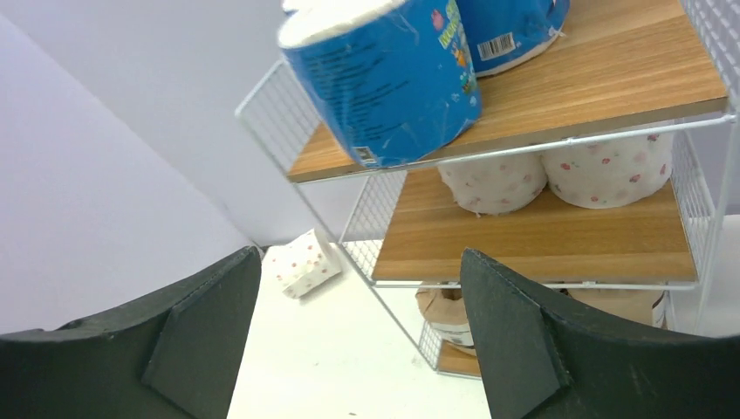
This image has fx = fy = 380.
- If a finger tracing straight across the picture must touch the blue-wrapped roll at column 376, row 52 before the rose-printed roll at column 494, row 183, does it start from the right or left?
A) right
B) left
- B)
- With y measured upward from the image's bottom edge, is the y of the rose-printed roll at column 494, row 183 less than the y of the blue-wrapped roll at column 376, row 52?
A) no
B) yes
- B)
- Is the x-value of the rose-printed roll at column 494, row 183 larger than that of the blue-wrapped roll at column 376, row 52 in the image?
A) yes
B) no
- A)
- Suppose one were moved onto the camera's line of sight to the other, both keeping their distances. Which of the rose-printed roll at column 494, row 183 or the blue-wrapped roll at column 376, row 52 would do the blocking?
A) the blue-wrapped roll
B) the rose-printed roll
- A)
